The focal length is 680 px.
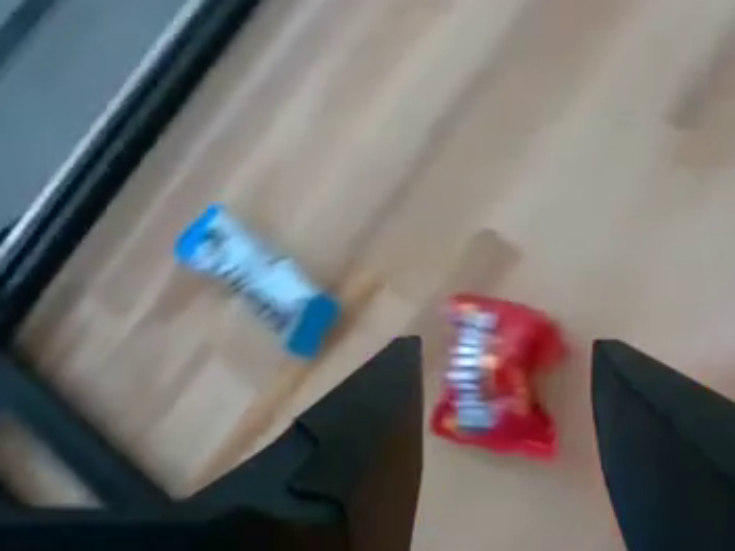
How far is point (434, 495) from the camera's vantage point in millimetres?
324

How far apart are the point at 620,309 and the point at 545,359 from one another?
0.046 meters

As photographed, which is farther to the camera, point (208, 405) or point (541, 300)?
point (208, 405)

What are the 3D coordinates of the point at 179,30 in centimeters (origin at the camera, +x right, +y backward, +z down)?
(-10.6, -39.4, -14.0)

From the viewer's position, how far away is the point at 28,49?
155.9 centimetres

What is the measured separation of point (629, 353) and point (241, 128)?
12.74 inches

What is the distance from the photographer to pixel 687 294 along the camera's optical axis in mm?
305

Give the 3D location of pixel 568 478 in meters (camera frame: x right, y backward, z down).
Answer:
(0.093, -0.308, 0.094)

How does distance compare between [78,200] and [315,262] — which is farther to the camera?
[78,200]

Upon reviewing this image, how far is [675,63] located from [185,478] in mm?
327

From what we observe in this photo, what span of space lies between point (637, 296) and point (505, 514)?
0.392 feet

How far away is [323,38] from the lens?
38.2 cm

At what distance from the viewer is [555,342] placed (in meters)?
0.308

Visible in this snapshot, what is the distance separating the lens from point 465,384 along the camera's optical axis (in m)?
0.308

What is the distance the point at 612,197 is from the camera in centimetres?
32.2

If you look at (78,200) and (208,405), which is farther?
(78,200)

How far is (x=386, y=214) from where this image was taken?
355mm
